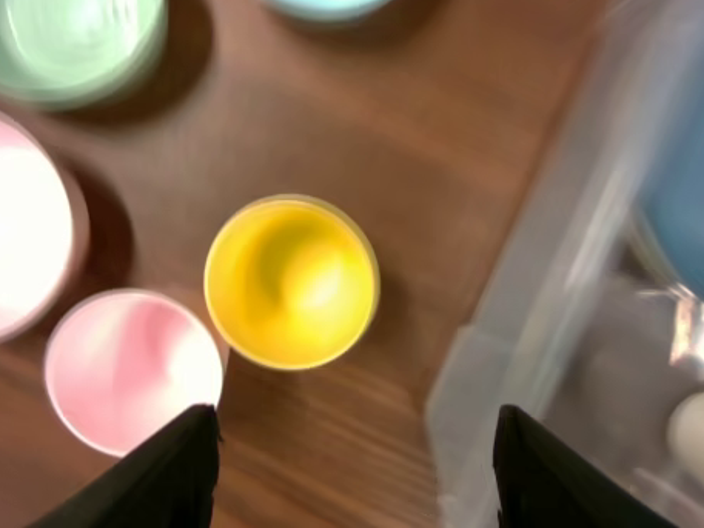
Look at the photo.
Q1. From the camera's view, which way, right or left, would the yellow cup near (291, 271) need to slide to meet the gripper?
A1. right

Q2. Which side of the frame, left or right, holds the green bowl near (53, 36)?
A2. left

Q3. Someone who gets it right says the yellow cup near (291, 271) is on which side of the gripper in the camera view, right or left?
A3. left

Q4. Which side of the frame should the arm head for if it wants to touch the green bowl near (53, 36): left or right?
A4. left

